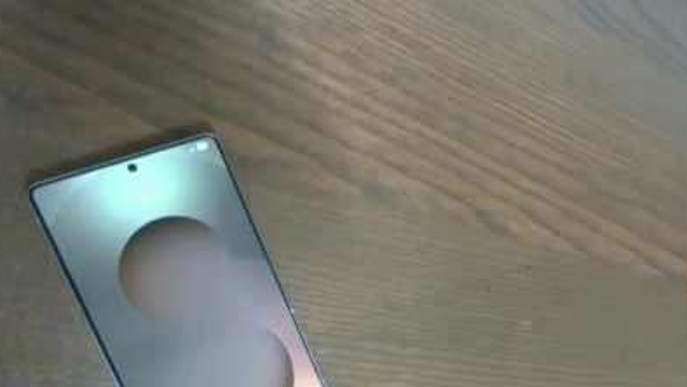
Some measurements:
Between the surface at (89,91) and the bronze phone at pixel (194,335), what's the distance?
Answer: 0.112 m
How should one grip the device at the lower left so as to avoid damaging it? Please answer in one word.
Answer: Gently
Say the depth of the surface at (89,91).
Answer: 0.258 m
Where along the depth axis is the bronze phone at pixel (194,335), counting from the camera?
Answer: 0.248 m
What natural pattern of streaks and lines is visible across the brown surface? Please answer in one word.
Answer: Woodgrain
I'm trying to figure out if the surface at (417,335) or the surface at (133,305) is closer to the camera. Which?
Answer: the surface at (133,305)
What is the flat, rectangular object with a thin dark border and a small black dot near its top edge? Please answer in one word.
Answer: Smartphone
